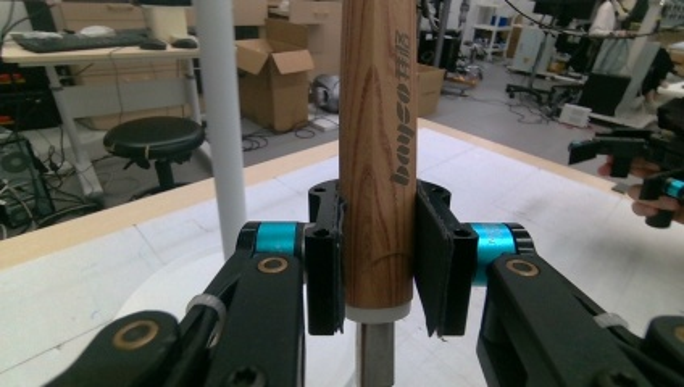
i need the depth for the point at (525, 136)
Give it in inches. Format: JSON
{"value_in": 110.1}
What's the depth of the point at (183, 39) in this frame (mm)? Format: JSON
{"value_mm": 1570}
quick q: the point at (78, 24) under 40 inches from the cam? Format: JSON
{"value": false}
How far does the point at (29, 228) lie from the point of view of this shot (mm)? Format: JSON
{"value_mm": 1390}
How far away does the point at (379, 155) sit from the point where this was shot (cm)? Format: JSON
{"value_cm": 9.1}
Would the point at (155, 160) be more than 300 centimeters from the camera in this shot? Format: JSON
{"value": false}
